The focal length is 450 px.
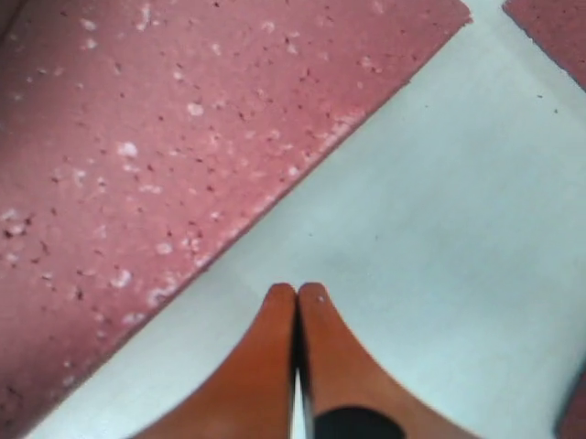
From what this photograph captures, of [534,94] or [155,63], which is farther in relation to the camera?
[534,94]

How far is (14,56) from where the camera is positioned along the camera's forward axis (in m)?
0.107

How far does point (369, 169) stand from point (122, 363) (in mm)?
106

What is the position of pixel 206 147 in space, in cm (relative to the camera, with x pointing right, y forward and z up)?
(-2.1, 11.3, 1.3)

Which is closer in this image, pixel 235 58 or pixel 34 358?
pixel 34 358

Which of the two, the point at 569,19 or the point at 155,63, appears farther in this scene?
the point at 569,19

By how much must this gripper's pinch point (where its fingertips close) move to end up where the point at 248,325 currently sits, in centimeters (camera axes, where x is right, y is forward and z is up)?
(-1.6, 3.1, -1.0)

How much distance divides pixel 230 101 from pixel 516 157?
4.91 inches

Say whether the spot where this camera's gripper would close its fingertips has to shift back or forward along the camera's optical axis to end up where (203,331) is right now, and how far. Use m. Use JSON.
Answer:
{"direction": "forward", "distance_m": 0.028}

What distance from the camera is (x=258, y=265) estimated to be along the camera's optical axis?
0.155m

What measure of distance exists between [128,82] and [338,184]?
82 millimetres

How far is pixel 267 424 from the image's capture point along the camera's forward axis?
6.0cm

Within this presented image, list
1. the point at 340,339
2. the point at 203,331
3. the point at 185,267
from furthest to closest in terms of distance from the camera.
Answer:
the point at 203,331 > the point at 185,267 > the point at 340,339

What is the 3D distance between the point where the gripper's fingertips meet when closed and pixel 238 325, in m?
0.037

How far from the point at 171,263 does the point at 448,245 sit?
4.23 inches

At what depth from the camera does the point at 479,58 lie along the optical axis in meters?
0.187

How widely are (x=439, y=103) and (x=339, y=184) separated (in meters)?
0.054

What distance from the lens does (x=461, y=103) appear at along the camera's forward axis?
0.182m

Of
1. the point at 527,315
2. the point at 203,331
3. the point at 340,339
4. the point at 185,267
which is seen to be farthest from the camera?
the point at 527,315

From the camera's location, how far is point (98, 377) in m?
0.139

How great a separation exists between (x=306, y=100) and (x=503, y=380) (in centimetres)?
12.5

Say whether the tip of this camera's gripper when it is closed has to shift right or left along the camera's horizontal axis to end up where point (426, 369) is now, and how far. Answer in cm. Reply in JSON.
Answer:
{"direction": "right", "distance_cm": 4.6}

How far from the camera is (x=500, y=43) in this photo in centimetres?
19.0

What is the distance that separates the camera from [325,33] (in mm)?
126

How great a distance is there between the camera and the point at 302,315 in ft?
0.317

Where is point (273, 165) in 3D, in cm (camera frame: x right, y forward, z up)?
(-0.5, 11.6, 0.9)

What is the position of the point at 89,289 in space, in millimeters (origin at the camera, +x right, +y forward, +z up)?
(-45, 100, -20)
